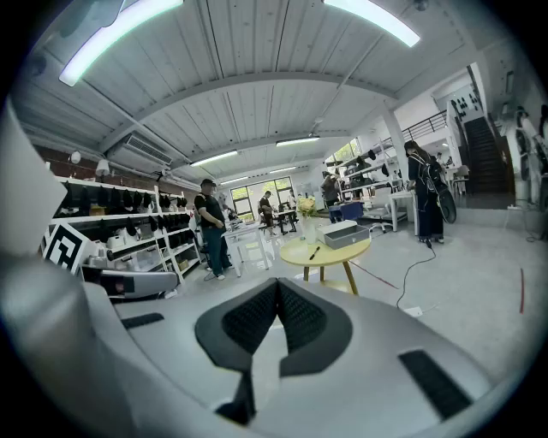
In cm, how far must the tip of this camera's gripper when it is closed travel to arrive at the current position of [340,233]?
77.7

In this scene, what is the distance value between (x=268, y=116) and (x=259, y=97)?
1.960ft

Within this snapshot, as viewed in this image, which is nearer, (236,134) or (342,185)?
(236,134)

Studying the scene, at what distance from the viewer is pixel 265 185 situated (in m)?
5.233

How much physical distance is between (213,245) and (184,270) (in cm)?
121.8

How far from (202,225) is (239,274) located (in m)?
1.025

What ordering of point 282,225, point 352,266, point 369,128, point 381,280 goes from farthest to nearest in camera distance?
1. point 282,225
2. point 369,128
3. point 352,266
4. point 381,280

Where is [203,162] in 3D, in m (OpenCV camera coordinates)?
(-1.902, -1.381, 2.859)

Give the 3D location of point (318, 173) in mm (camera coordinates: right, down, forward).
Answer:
(1727, -1849, 5214)

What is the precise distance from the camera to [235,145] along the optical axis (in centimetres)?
313.1

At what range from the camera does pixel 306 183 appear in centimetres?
520.8

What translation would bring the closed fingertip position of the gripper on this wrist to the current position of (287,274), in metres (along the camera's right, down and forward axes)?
(0.140, 0.816, 1.734)

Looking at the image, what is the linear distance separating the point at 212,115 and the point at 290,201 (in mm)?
3972

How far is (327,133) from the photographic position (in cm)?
335.4

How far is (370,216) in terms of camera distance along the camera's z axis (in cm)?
278.4

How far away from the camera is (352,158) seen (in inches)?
123.52

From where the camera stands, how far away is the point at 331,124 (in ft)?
9.789

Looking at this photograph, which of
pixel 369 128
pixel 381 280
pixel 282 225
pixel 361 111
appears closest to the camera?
pixel 381 280

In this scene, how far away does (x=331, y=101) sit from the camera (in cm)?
197.2

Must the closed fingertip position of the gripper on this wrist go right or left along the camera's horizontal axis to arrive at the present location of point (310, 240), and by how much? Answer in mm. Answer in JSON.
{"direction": "right", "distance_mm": 221}

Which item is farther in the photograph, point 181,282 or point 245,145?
point 245,145

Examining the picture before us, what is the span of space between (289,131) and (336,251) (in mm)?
3511

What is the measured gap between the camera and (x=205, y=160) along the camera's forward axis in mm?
2825

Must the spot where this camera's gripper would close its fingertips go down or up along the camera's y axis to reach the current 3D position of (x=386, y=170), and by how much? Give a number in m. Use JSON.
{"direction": "up", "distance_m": 1.047}

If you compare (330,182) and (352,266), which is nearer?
(352,266)

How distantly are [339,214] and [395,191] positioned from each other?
1493 mm

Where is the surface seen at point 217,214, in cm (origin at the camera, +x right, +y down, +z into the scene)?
(-98.2, -3.6, 197.8)
